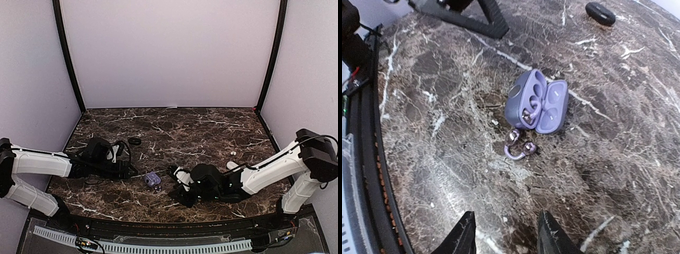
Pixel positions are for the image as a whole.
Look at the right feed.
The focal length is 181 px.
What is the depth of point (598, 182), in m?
0.145
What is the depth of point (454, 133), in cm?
18.8
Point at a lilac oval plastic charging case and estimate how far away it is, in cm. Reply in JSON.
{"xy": [524, 95], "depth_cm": 15.8}
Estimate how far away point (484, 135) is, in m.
0.182
